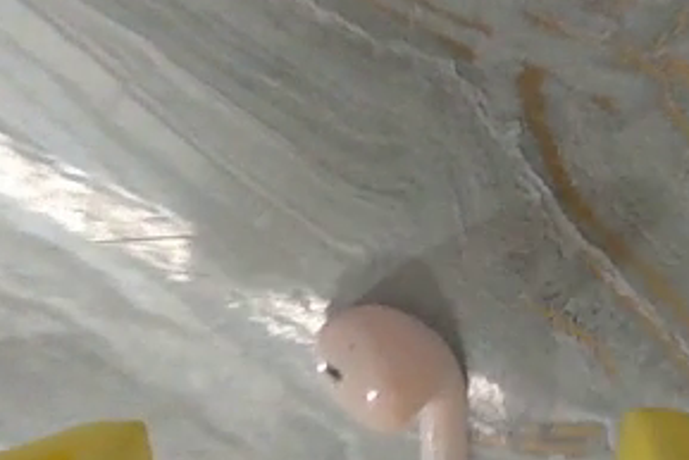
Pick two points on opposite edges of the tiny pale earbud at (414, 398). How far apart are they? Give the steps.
Actual span ≈ 1.3 cm
Edge pixels: (377, 429), (459, 364)
Apparent span = √((459 - 377)² + (429 - 364)²) = 105 px
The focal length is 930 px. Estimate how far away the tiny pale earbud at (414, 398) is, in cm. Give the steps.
Distance = focal length · actual span / apparent span = 930 · 1.3 / 105 = 11.5 cm
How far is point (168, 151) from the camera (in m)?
0.119
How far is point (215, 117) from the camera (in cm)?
11.8
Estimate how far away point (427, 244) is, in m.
0.119
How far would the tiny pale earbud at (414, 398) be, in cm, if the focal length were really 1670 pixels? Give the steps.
Distance = focal length · actual span / apparent span = 1670 · 1.3 / 105 = 20.7 cm
